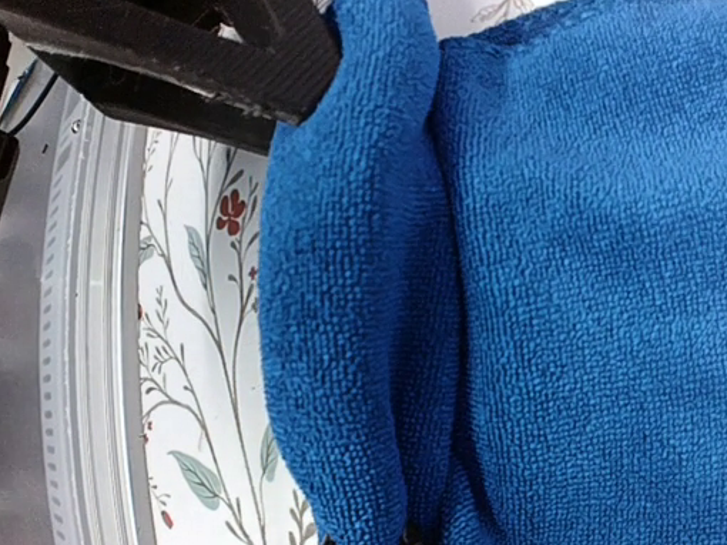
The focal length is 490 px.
What's the distance to the surface at column 302, row 420 from the camera position? [centimetres]
8.1 cm
Along the viewing direction, how far away is the surface at column 409, row 42? [centimetres]
9.1 cm
What's the range from the camera to the surface at column 39, row 397? [centimetres]
26.4 cm
Estimate the distance from the camera to the surface at column 307, row 234. [centimetres]
8.4 cm
